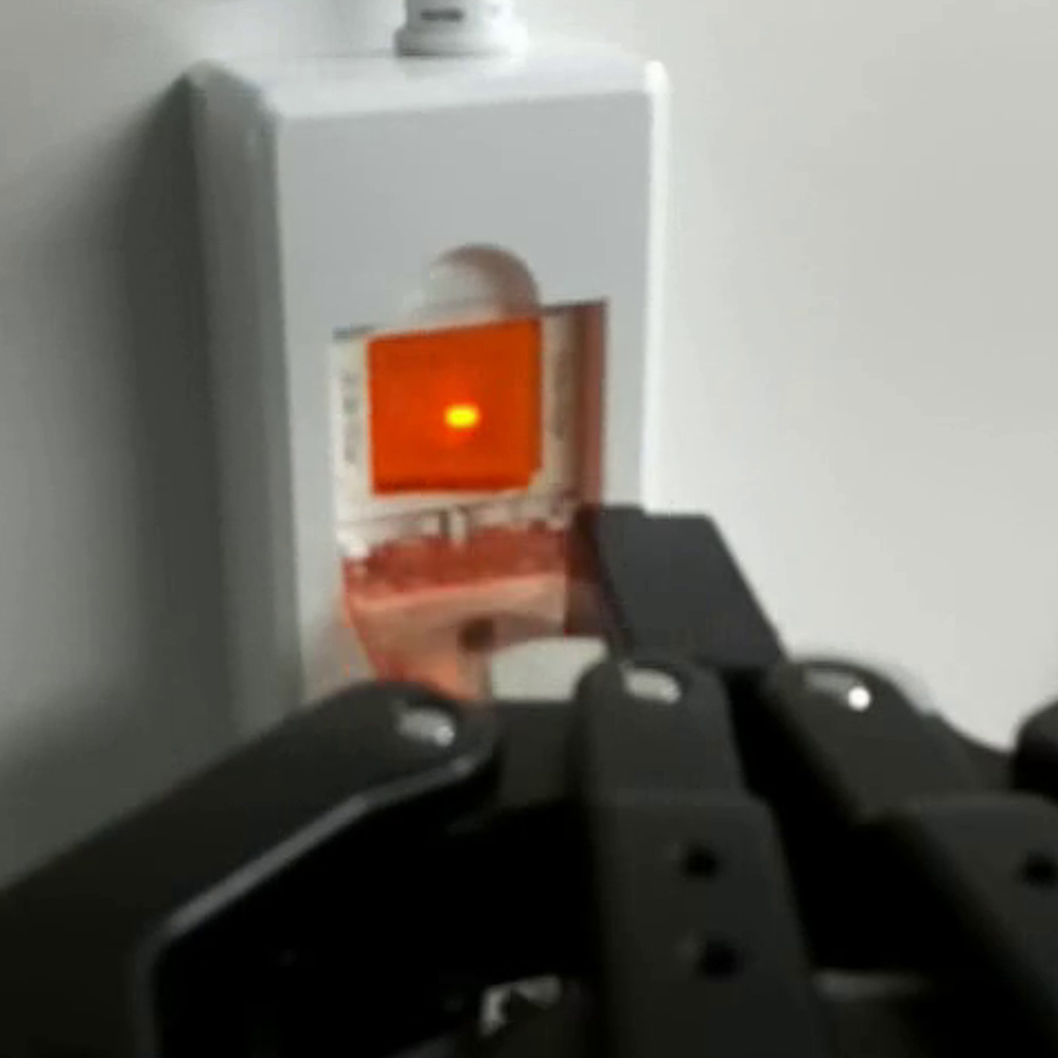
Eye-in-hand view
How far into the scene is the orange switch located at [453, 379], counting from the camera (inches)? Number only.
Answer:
7
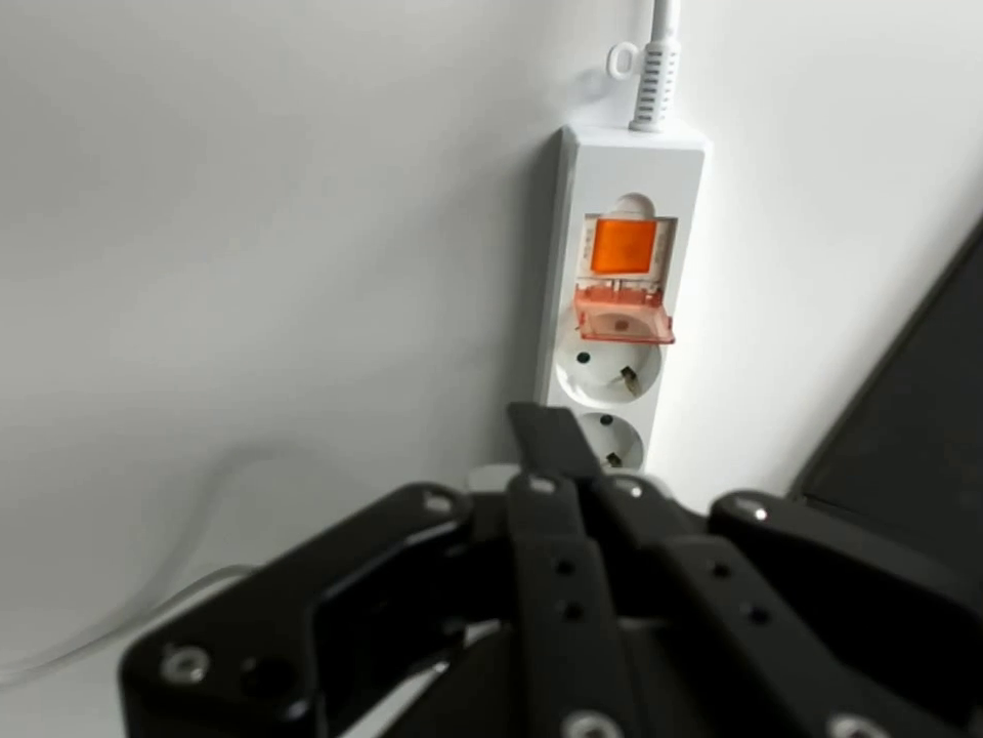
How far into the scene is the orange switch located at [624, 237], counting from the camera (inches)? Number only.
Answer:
11
